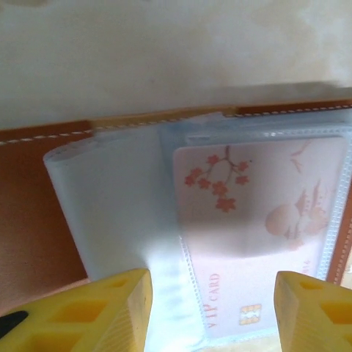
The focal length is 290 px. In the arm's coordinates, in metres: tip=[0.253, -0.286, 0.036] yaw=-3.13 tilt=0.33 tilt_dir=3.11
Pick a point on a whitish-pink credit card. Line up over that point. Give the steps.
Whitish-pink credit card: at (267, 213)
Going straight down, the gripper lands at: (205, 266)
Error right in the picture: about 0.021 m
Error up in the picture: about 0.019 m
Picture right, in the arm's axes = (cos(yaw), sin(yaw)) = (cos(-3.13), sin(-3.13)) = (-1.000, -0.012)
Picture up, in the arm's axes = (-sin(yaw), cos(yaw)) = (0.012, -1.000)
Move = error right * picture right + error up * picture up = 0.021 * (-1.000, -0.012) + 0.019 * (0.012, -1.000) = (-0.021, -0.019) m
Target = tip + move = (0.253, -0.286) + (-0.021, -0.019) = (0.232, -0.305) m
Distance to move = sqrt((-0.021)^2 + (-0.019)^2) = 0.028 m
Lined up before the move (within 0.02 m)? 0.028 >= 0.02, so no
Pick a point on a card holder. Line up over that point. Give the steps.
Card holder: at (26, 213)
Going straight down, the gripper lands at: (205, 266)
Error right in the picture: about -0.053 m
Error up in the picture: about 0.024 m
Picture right, in the arm's axes = (cos(yaw), sin(yaw)) = (cos(-3.13), sin(-3.13)) = (-1.000, -0.012)
Picture up, in the arm's axes = (-sin(yaw), cos(yaw)) = (0.012, -1.000)
Move = error right * picture right + error up * picture up = -0.053 * (-1.000, -0.012) + 0.024 * (0.012, -1.000) = (0.053, -0.023) m
Target = tip + move = (0.253, -0.286) + (0.053, -0.023) = (0.306, -0.309) m
Distance to move = sqrt(0.053^2 + (-0.023)^2) = 0.058 m
Lined up before the move (within 0.02 m)? 0.058 >= 0.02, so no
